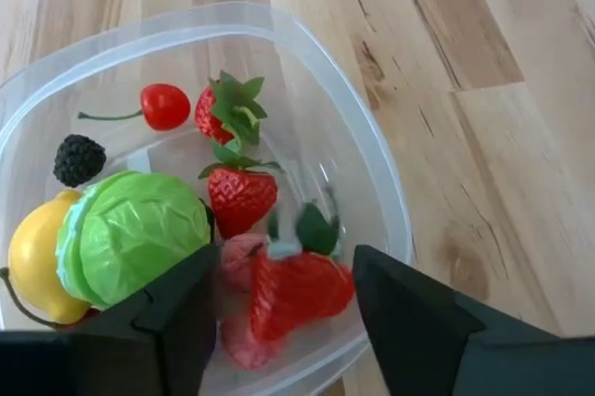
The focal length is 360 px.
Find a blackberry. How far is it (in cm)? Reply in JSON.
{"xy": [77, 160], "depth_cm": 17.6}
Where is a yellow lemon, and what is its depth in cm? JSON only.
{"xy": [32, 264], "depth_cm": 13.7}
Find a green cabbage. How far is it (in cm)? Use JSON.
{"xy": [132, 238], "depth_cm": 11.5}
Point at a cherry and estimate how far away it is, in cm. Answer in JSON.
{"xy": [165, 105], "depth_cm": 18.2}
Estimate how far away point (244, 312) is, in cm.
12.7
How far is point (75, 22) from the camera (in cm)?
23.8
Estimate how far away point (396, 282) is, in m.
0.080
